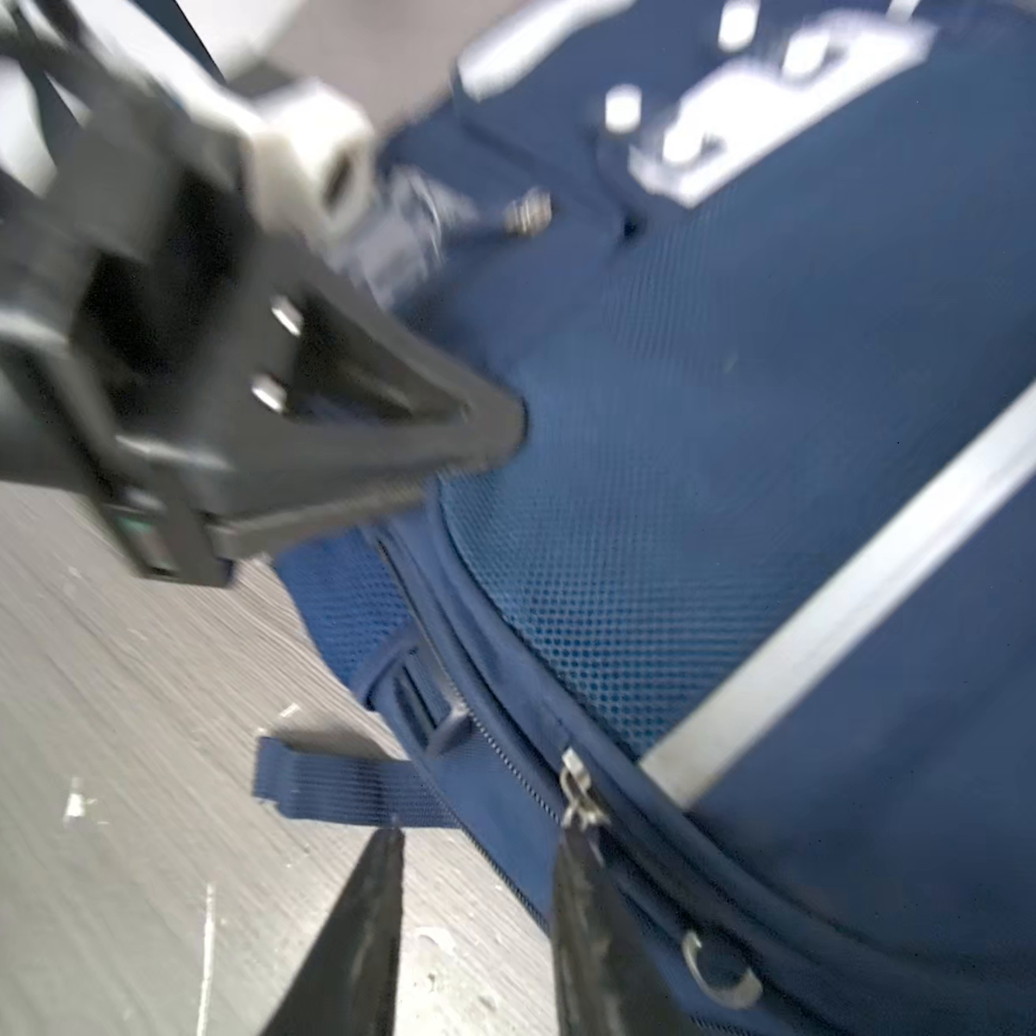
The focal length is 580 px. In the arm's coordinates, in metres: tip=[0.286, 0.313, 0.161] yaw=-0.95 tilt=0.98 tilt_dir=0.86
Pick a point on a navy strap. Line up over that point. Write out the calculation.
Navy strap: at (340, 789)
Going straight down, the gripper lands at: (550, 845)
Error right in the picture ≈ -0.114 m
Error up in the picture ≈ 0.020 m
Picture right, in the arm's axes = (cos(yaw), sin(yaw)) = (cos(-0.95), sin(-0.95)) = (0.582, -0.813)
Picture up, in the arm's axes = (-sin(yaw), cos(yaw)) = (0.813, 0.582)
Move = error right × picture right + error up × picture up = -0.114 × (0.582, -0.813) + 0.020 × (0.813, 0.582) = (-0.050, 0.104) m
Target = tip + move = (0.286, 0.313) + (-0.050, 0.104) = (0.236, 0.417) m
Distance to move = √((-0.050)² + 0.104²) = 0.115 m
Lined up to begin with (within 0.02 m)? 0.115 ≥ 0.02, so no
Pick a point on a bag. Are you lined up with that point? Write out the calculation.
Bag: at (875, 613)
Going straight down, the gripper lands at: (550, 845)
Error right in the picture ≈ 0.075 m
Error up in the picture ≈ 0.039 m
Picture right, in the arm's axes = (cos(yaw), sin(yaw)) = (cos(-0.95), sin(-0.95)) = (0.582, -0.813)
Picture up, in the arm's axes = (-sin(yaw), cos(yaw)) = (0.813, 0.582)
Move = error right × picture right + error up × picture up = 0.075 × (0.582, -0.813) + 0.039 × (0.813, 0.582) = (0.075, -0.038) m
Target = tip + move = (0.286, 0.313) + (0.075, -0.038) = (0.361, 0.275) m
Distance to move = √(0.075² + (-0.038)²) = 0.084 m
Lined up (within 0.02 m)? 0.084 ≥ 0.02, so no
